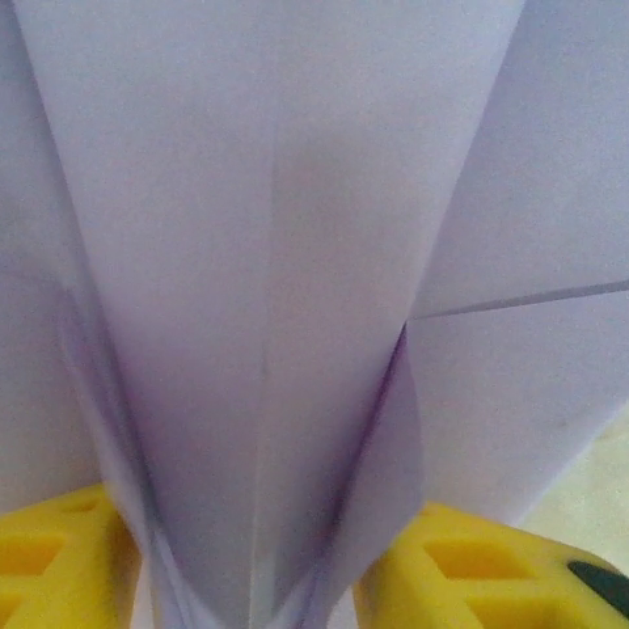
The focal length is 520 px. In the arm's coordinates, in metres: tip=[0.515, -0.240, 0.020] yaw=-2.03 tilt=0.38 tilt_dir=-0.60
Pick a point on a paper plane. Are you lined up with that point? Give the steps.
Paper plane: pixel (262, 264)
Going straight down, the gripper lands at: (244, 507)
Gap right in the image ≈ 0.001 m
Gap up in the image ≈ 0.043 m
Image right, in the arm's axes = (cos(yaw), sin(yaw)) = (cos(-2.03), sin(-2.03)) = (-0.443, -0.896)
Image up, in the arm's axes = (-sin(yaw), cos(yaw)) = (0.896, -0.443)
Move = gap right * image right + gap up * image up = 0.001 * (-0.443, -0.896) + 0.043 * (0.896, -0.443) = (0.038, -0.020) m
New position = tip + move = (0.515, -0.240) + (0.038, -0.020) = (0.553, -0.260) m
Distance to move = sqrt(0.038^2 + (-0.020)^2) = 0.043 m
Lined up (within 0.02 m)? 0.043 >= 0.02, so no
